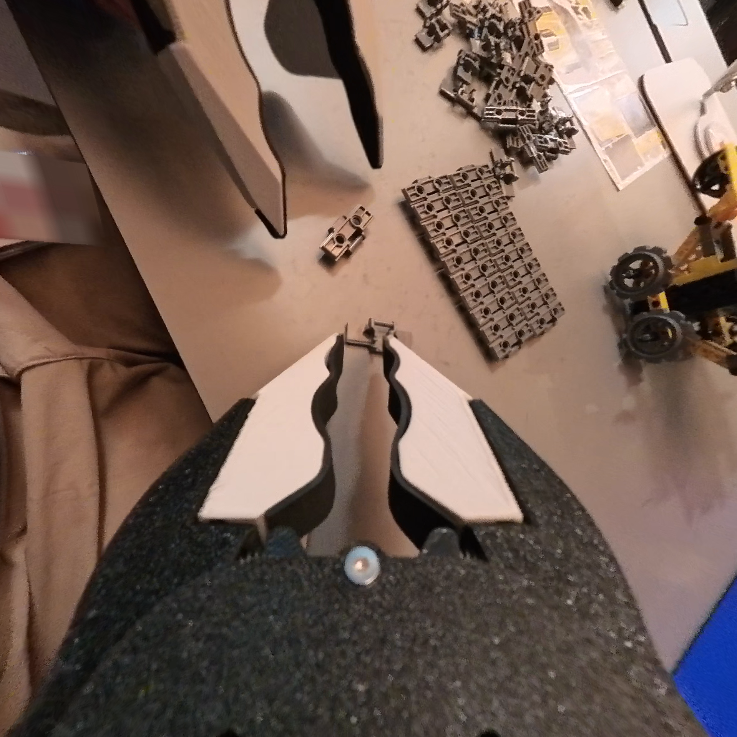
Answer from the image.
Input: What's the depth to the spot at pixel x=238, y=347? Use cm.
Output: Approximately 14.5 cm.
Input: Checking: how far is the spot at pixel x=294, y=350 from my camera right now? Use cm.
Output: Approximately 15.4 cm.
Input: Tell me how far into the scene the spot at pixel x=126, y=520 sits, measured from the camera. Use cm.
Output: Approximately 6.3 cm.
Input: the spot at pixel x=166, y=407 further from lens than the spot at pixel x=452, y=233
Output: Yes.
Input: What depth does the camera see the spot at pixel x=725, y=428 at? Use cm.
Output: Approximately 28.2 cm.
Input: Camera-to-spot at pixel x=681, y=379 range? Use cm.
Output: Approximately 27.0 cm.
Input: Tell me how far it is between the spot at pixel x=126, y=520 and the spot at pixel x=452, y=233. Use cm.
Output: Approximately 20.1 cm.
